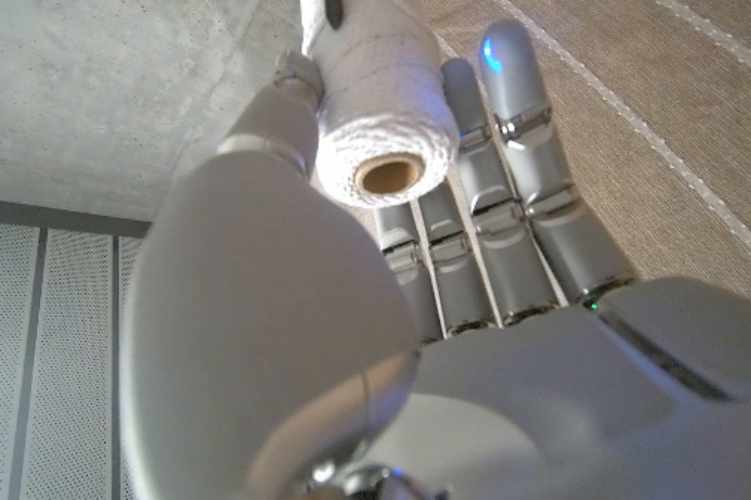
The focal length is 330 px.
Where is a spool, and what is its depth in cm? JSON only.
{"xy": [387, 112], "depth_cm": 10.0}
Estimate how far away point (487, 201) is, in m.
0.116
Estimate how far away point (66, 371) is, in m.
0.895
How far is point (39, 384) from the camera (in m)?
0.848
